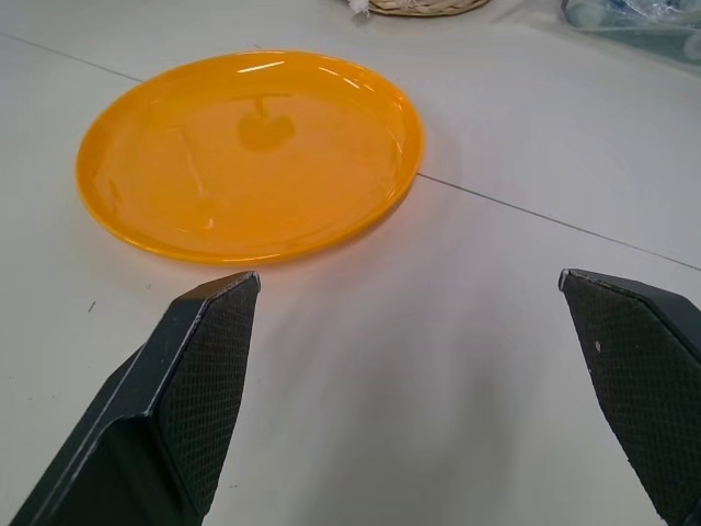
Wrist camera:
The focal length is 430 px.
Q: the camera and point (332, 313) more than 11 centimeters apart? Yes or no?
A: Yes.
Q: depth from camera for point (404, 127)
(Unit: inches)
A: 11.2 inches.
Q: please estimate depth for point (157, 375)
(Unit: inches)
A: 2.4 inches.
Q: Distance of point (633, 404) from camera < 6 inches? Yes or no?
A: Yes.
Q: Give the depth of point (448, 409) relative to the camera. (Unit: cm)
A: 17.6 centimeters.
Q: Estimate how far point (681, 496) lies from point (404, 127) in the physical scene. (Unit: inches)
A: 9.9 inches.
